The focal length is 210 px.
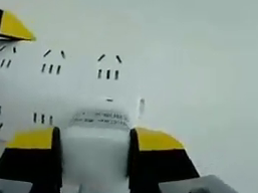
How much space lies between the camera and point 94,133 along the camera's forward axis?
100 millimetres

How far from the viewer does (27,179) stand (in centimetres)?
6.8

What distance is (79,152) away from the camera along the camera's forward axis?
97mm

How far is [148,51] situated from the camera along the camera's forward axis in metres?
0.190

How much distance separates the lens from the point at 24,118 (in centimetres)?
15.4

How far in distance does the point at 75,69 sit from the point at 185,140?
112 mm

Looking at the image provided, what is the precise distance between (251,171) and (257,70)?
0.102 meters

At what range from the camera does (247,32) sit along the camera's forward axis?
0.199 meters

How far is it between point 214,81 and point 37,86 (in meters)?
0.155

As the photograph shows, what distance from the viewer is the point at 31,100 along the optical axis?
0.154 meters

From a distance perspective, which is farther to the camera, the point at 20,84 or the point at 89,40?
the point at 89,40

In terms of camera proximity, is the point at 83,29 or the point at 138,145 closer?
the point at 138,145

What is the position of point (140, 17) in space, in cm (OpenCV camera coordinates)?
(1.2, -7.5, 19.4)

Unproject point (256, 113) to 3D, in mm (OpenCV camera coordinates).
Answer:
(128, 25, 188)

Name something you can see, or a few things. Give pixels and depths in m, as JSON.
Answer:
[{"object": "power strip", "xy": [35, 84], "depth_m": 0.155}, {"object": "charger", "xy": [95, 128], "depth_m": 0.103}]

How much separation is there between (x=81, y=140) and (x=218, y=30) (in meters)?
0.173

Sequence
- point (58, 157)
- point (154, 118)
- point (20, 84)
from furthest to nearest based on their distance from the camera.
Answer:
1. point (154, 118)
2. point (20, 84)
3. point (58, 157)

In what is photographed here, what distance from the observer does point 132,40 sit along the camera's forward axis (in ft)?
0.625
